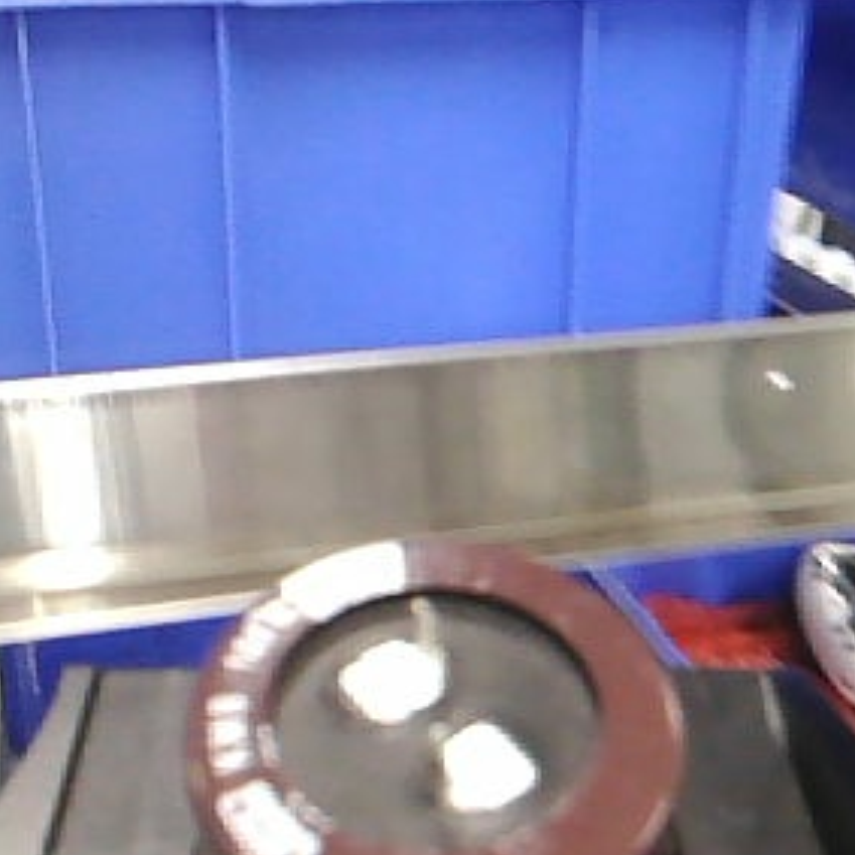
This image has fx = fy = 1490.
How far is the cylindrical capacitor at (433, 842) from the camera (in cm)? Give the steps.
Real size ≈ 2.6 cm
Opposite edges: (203, 842), (666, 842)
Size in the image = 666 - 203 = 463 px
Depth = focal length · real size / size in the image = 1490 · 2.6 / 463 = 8.4 cm
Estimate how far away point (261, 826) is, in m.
0.082
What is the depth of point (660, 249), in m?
0.612
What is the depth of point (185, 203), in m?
0.513
